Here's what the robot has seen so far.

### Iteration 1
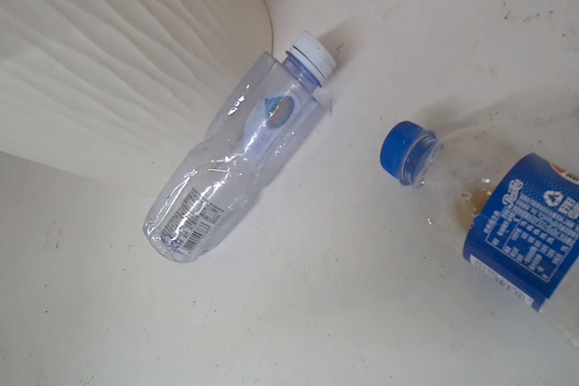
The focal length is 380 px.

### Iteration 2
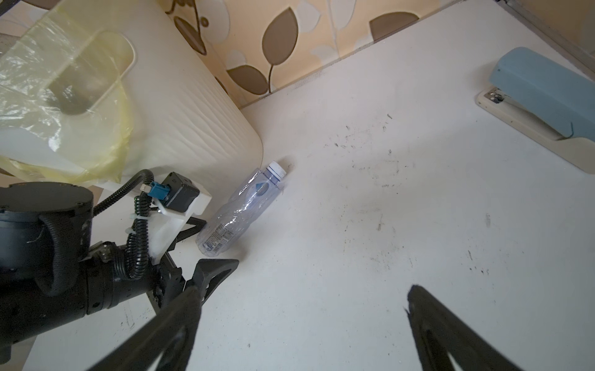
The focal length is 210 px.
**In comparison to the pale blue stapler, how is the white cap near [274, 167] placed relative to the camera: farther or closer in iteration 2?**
farther

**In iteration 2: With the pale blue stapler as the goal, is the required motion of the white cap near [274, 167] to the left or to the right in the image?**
right

